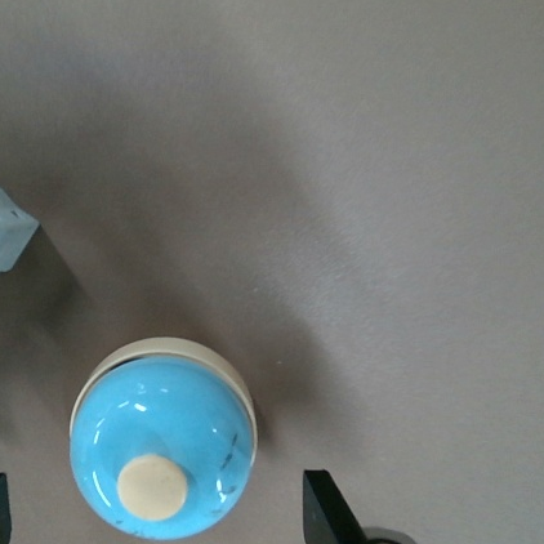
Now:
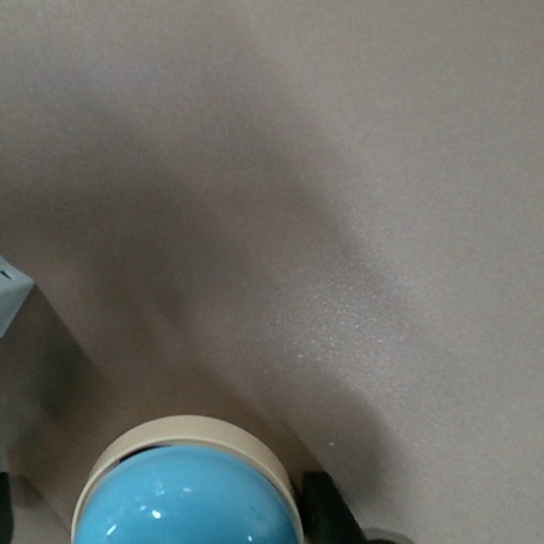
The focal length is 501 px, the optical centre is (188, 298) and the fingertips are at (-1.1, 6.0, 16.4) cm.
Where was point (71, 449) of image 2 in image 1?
[67, 363]
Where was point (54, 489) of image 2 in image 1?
[53, 397]
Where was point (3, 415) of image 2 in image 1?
[10, 335]
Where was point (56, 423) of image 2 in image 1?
[55, 341]
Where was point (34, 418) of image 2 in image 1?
[36, 337]
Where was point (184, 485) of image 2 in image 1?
[161, 387]
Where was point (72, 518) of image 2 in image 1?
[71, 416]
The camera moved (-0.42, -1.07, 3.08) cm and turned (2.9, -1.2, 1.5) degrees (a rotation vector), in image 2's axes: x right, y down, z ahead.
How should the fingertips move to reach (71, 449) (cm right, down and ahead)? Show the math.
Match in image 1: (67, 363)
Lens distortion: small
With the camera's turn undone = (67, 363) rotated by (-2.9, 1.2, -1.5) degrees = (79, 392)
Shift in y = 392 − 449 = -57 px
Pixels from centre = 392 − 298 = 94 px
Depth = (focal length × move down − pixels from centre × move ahead) ÷ shift = (501 × (-1.07) − 94 × 3.08) ÷ (-57) = (-536.07 − 289.52) ÷ (-57) = -825.59 ÷ (-57) = 14.5 cm
Right of the camera = (x − centre x) × depth ÷ focal length = (71 − 188) × 14.5 ÷ 501 = -3.4 cm
Down from the camera = (y − centre y) × depth ÷ focal length = (449 − 298) × 14.5 ÷ 501 = 4.4 cm
Offset = (right, down, depth) − fingertips = (-3.4, 4.4, 14.5) − (-1.1, 6.0, 16.4) = (-2.3, -1.6, -1.9) cm
Between the fingers? no
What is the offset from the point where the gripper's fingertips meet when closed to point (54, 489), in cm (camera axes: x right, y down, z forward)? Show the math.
Match in image 1: (53, 397)
Lens distortion: small
With the camera's turn undone = (53, 397) rotated by (-2.9, 1.2, -1.5) degrees = (66, 426)
Shift in y = 426 − 489 = -63 px
Pixels from centre = 426 − 298 = 128 px
Depth = (focal length × move down − pixels from centre × move ahead) ÷ shift = (501 × (-1.07) − 128 × 3.08) ÷ (-63) = (-536.07 − 394.24) ÷ (-63) = -930.31 ÷ (-63) = 14.8 cm
Right of the camera = (x − centre x) × depth ÷ focal length = (54 − 188) × 14.8 ÷ 501 = -4.0 cm
Down from the camera = (y − centre y) × depth ÷ focal length = (489 − 298) × 14.8 ÷ 501 = 5.6 cm
Offset = (right, down, depth) − fingertips = (-4.0, 5.6, 14.8) − (-1.1, 6.0, 16.4) = (-2.9, -0.4, -1.6) cm
Between the fingers? maybe
